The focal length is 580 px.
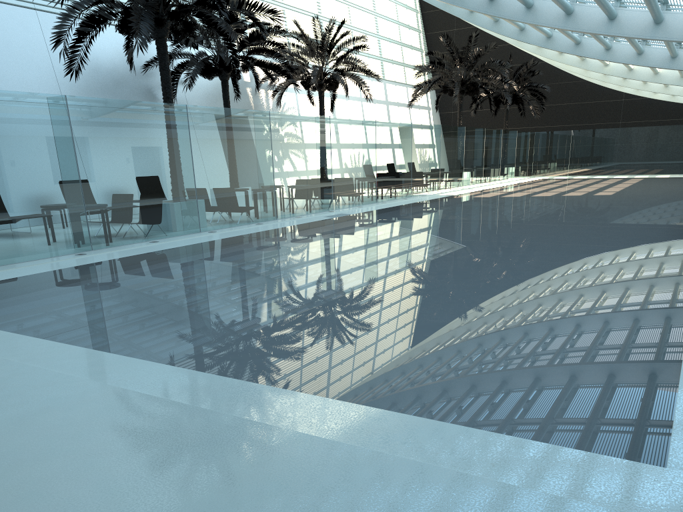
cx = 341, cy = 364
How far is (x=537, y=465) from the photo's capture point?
2.95m

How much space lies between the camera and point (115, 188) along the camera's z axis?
11042 millimetres

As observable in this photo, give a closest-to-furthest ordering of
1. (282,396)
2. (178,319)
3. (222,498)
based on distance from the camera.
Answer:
1. (222,498)
2. (282,396)
3. (178,319)

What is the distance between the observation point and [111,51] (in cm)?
1829

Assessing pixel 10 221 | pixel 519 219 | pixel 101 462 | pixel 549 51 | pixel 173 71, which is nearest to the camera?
pixel 101 462

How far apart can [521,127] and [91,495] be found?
132 ft

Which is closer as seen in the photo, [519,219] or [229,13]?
[229,13]

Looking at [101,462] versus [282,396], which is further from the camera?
[282,396]

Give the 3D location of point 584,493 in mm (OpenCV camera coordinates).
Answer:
(1122, 595, 2684)

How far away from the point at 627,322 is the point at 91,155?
9.45 metres

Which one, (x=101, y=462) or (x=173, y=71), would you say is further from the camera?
(x=173, y=71)

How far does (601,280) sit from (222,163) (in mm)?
9305

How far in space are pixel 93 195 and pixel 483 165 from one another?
22.4 meters

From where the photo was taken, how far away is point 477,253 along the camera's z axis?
9.45m

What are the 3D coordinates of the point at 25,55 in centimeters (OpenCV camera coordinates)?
(-869, -847, 1596)

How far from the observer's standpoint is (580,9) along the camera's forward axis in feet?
43.4

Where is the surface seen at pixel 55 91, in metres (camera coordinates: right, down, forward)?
(-8.18, -7.80, 16.65)

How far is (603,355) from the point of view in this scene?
4.55 metres

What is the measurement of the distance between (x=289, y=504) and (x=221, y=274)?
624 cm

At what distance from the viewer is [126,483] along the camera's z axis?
285 centimetres

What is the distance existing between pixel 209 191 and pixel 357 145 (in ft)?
22.7

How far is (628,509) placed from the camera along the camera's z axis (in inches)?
100

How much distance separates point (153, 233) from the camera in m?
12.0
